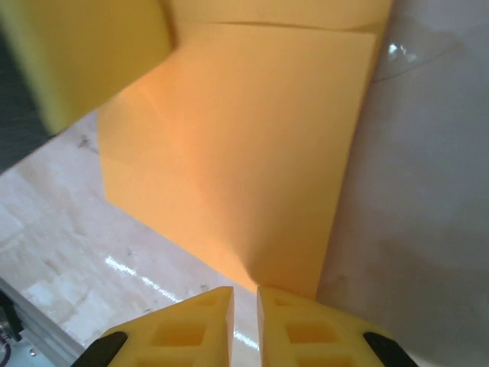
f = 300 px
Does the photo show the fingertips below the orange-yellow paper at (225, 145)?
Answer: Yep.
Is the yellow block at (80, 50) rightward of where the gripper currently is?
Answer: nope
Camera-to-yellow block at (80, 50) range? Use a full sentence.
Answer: The distance from the camera to the yellow block at (80, 50) is 0.056 meters.
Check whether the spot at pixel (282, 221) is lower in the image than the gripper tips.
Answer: Nope.
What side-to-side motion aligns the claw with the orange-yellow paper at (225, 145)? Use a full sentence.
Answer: Relative to the jaws, the side-to-side position of the orange-yellow paper at (225, 145) is 0.006 meters to the left.
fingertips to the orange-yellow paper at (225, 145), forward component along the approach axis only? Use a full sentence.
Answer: Only counting the approach direction, the orange-yellow paper at (225, 145) is forward of the fingertip plane by 0.016 meters.
